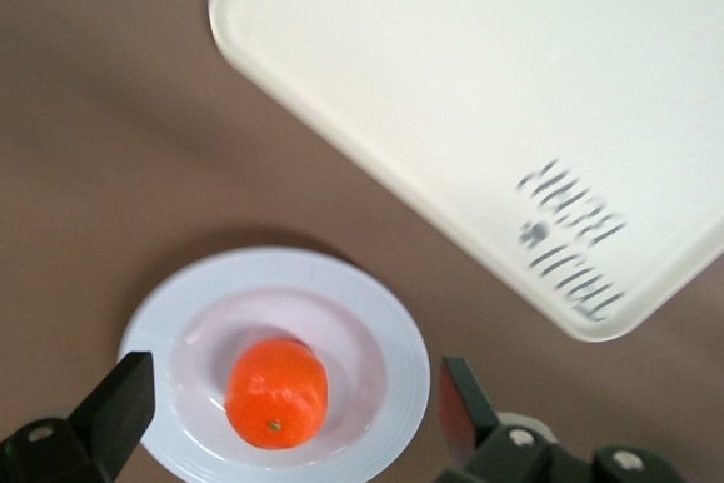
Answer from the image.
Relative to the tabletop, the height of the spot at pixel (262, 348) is 1.8 centimetres.
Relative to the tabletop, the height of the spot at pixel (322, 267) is 2.1 centimetres.
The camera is 31.8 centimetres above the tabletop.
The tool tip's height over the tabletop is 17.9 centimetres.
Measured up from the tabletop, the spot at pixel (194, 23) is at 0.0 centimetres.
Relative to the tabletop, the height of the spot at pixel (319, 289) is 1.7 centimetres.
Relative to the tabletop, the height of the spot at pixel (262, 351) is 2.2 centimetres.
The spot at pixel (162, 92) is 0.0 centimetres above the tabletop.
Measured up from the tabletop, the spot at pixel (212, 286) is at 2.0 centimetres.
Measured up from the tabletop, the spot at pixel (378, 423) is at 1.9 centimetres.
